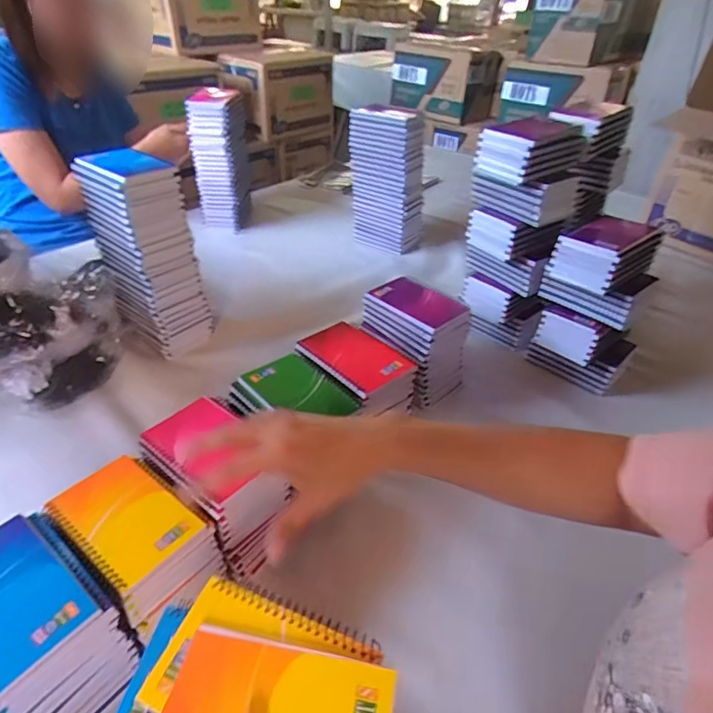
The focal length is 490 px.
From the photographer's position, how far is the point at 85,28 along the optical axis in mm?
1007

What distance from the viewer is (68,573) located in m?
0.38

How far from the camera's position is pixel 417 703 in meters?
0.42

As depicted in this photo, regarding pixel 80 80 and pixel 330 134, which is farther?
pixel 330 134

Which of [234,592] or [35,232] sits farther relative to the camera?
[35,232]

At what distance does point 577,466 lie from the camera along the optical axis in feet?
1.19

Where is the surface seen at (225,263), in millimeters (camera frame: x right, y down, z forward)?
(-280, -199, 1058)

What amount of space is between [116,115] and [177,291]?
69.5 centimetres

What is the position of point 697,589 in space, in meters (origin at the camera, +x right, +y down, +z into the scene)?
(0.167, 0.114, 0.242)

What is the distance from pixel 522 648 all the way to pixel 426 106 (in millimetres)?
2159

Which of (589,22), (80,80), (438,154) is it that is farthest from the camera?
(589,22)

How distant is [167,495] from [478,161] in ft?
1.95

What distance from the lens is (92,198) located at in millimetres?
675

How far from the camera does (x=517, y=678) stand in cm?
43.8

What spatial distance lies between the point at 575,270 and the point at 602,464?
0.39m

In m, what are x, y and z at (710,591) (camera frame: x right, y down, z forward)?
(0.169, 0.112, 0.236)

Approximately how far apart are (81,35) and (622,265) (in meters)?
1.11

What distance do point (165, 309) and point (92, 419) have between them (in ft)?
0.61

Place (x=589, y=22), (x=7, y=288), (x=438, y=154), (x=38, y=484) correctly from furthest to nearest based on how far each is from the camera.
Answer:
(x=589, y=22) → (x=438, y=154) → (x=7, y=288) → (x=38, y=484)

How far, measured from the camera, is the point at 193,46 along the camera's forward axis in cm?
170.4

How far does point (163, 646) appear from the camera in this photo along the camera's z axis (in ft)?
1.09

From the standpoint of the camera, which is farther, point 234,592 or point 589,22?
point 589,22

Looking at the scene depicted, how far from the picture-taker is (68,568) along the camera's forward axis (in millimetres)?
390
